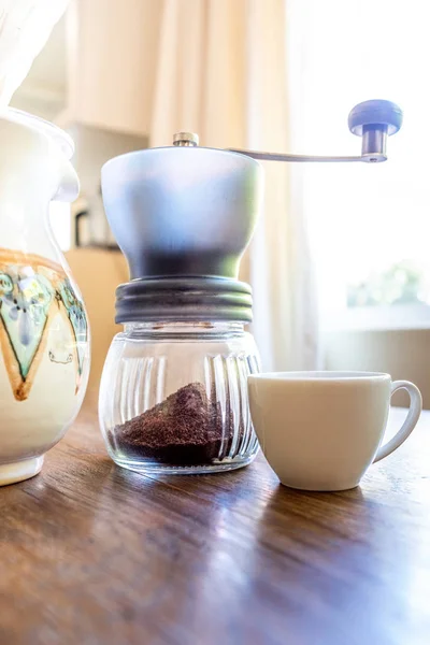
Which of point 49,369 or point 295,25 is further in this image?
point 295,25

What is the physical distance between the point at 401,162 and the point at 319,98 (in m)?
0.26

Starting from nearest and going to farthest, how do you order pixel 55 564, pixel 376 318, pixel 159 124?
pixel 55 564, pixel 376 318, pixel 159 124

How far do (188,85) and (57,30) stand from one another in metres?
0.58

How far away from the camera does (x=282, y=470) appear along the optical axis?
403 mm

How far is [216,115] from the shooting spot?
5.41 feet

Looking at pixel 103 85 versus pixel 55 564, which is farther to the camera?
pixel 103 85

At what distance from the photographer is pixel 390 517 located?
1.11ft

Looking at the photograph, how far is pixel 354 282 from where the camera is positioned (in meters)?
1.46

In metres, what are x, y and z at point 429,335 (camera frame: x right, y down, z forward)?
(0.46, 0.03, 1.24)

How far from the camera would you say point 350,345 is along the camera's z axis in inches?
54.2

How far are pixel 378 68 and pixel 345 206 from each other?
1.04 feet

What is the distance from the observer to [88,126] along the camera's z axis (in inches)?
76.1

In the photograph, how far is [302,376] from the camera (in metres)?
0.47

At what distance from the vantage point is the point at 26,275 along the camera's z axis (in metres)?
0.39

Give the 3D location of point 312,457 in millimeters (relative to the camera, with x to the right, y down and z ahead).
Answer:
(64, 89, 384)

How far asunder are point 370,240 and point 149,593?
1.28 meters

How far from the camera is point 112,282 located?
1.98 metres

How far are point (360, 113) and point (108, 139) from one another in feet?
5.64

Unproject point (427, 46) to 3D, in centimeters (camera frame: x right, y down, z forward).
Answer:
(45, -59, 124)

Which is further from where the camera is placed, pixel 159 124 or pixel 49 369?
pixel 159 124

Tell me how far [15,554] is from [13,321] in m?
0.15

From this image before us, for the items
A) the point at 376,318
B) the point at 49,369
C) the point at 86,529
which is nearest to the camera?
the point at 86,529
